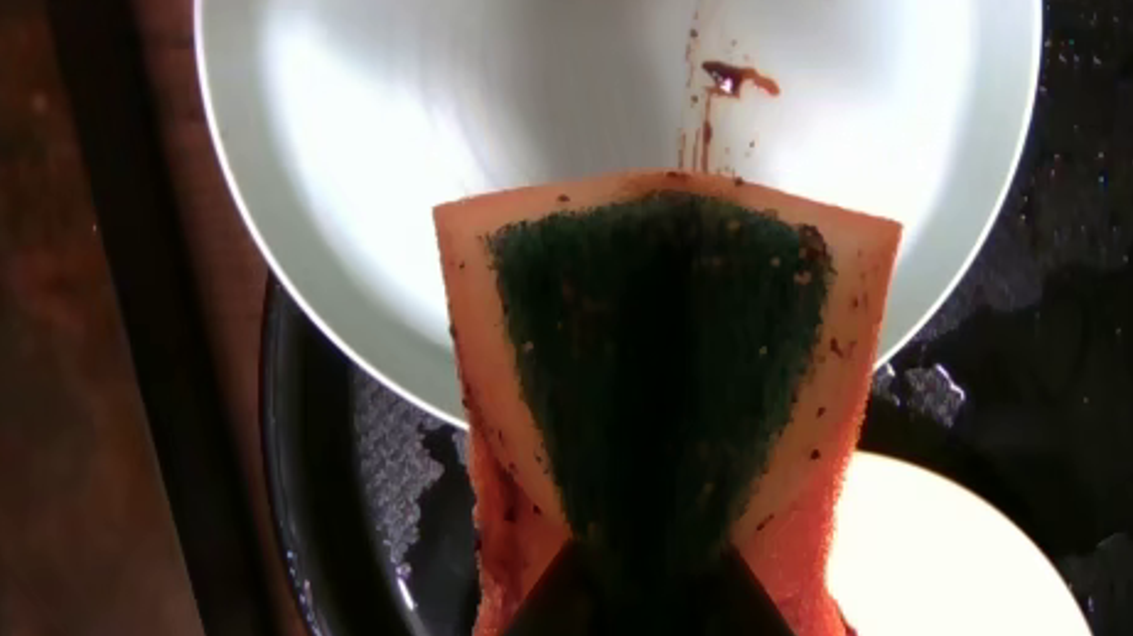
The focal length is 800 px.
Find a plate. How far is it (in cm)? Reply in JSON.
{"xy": [475, 11], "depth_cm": 18.3}
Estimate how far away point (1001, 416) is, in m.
0.228
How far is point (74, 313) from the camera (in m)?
0.207
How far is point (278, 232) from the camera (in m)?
0.176
